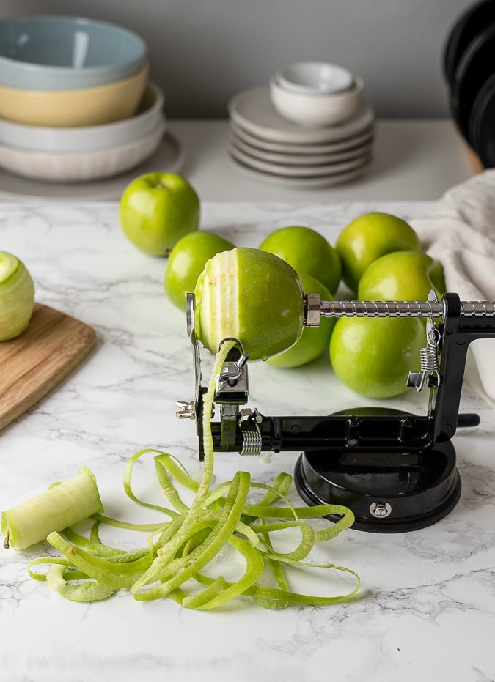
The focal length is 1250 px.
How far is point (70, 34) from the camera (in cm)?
154.6
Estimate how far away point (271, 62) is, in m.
1.701
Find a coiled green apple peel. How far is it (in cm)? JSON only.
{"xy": [198, 540], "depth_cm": 77.2}
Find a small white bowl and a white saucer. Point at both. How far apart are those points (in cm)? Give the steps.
Small white bowl: pixel (316, 105), depth ~ 143.0 cm
White saucer: pixel (285, 130), depth ~ 145.2 cm
Difference across the image ~ 4.3 cm
Depth difference = 145.2 - 143.0 = 2.2 cm
Distance = sqrt(difference across the image**2 + depth difference**2) = sqrt(4.3**2 + 2.2**2) = 4.8 cm
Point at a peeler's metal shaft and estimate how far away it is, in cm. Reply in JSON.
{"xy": [381, 308], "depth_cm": 75.5}
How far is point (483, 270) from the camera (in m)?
0.987
